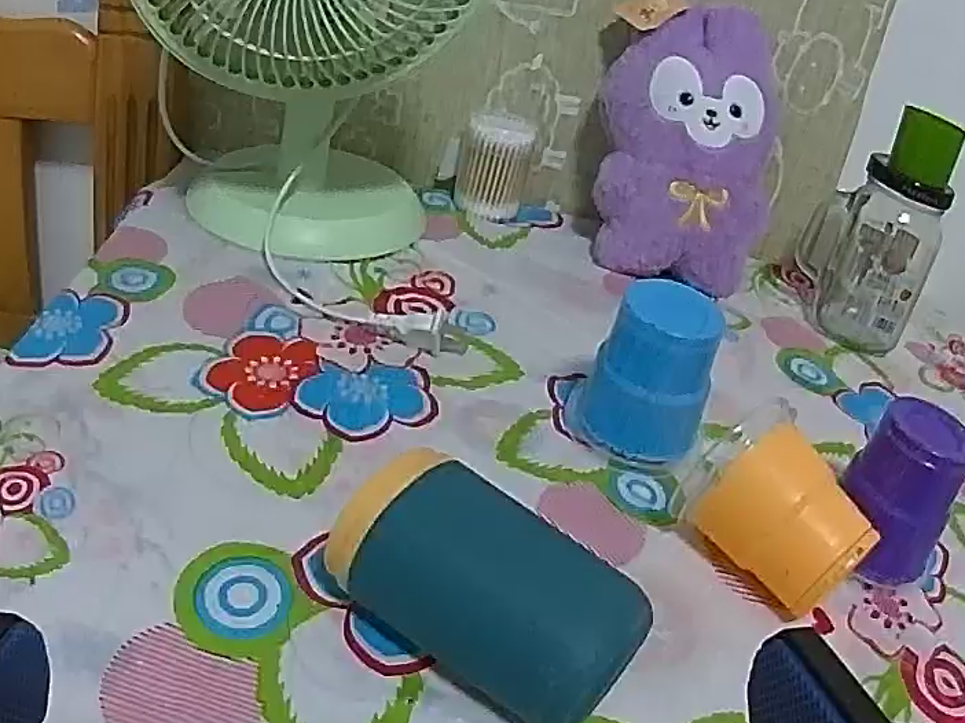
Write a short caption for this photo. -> Colourful cups and a plush toy on a floral tablecloth
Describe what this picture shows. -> A floral-patterned tablecloth holds a green fan, a purple plush toy, a glass jar with a handle, a container of thin sticks, a teal cylinder and several colourful cups, with dark gripper tips at the bottom edges.
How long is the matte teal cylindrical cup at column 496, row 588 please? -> 11.3 cm.
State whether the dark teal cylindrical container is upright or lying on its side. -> It is lying on its side.
